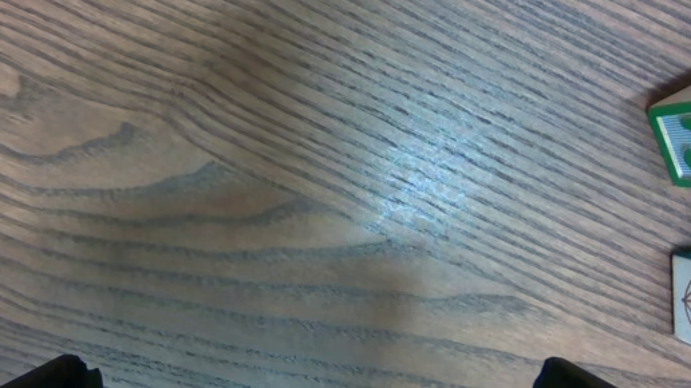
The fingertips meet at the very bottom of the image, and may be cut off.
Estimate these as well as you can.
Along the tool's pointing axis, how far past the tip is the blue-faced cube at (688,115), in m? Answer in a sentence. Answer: Ignoring sideways offset, the blue-faced cube at (688,115) is ahead of the fingertips along the tool axis by 0.057m.
